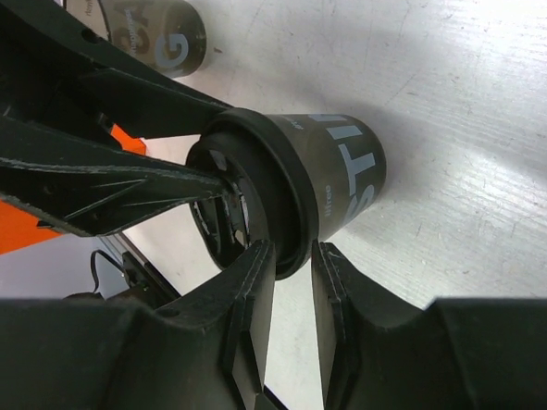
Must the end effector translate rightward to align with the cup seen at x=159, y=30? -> No
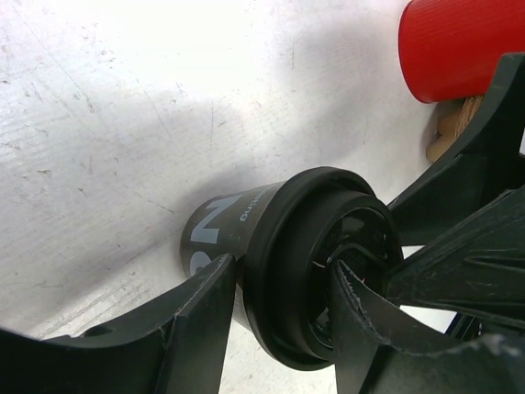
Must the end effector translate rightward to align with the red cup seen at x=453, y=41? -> Yes
